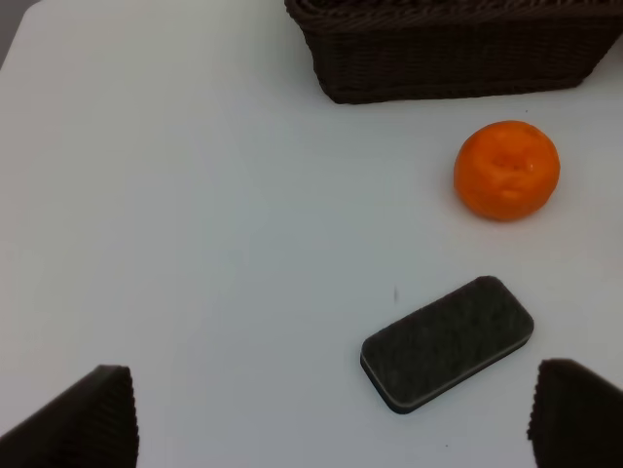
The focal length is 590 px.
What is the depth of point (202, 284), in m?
0.421
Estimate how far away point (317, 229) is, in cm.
44.8
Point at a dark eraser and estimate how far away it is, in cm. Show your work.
Position in the image: (448, 341)
Edge pixels: (373, 384), (516, 299)
Size in pixels = √((516 − 373)² + (384 − 299)²) = 166 px
Real size ≈ 11.4 cm
Depth = focal length × real size ÷ size in pixels = 590 × 11.4 ÷ 166 = 40.5 cm
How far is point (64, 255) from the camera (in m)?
0.433
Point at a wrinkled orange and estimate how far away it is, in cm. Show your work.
Position in the image: (506, 171)
Edge pixels: (454, 171), (560, 171)
Size in pixels = 560 − 454 = 106 px
Real size ≈ 7.4 cm
Depth = focal length × real size ÷ size in pixels = 590 × 7.4 ÷ 106 = 41.2 cm
